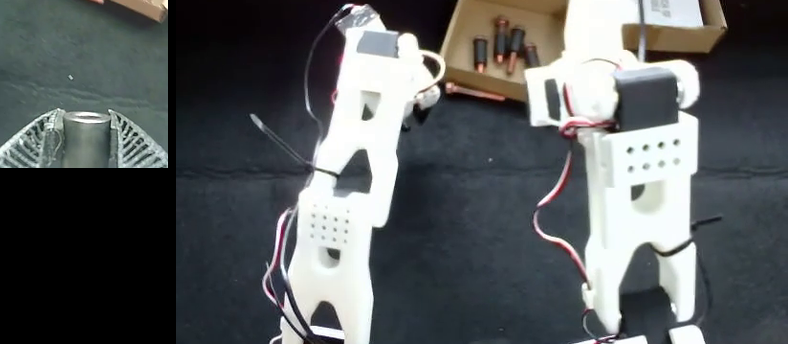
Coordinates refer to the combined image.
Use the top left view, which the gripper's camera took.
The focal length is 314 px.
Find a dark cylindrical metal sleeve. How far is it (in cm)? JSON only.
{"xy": [86, 167], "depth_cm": 12.4}
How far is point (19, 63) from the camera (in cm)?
34.3
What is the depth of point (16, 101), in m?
0.336
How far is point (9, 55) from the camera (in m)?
0.346
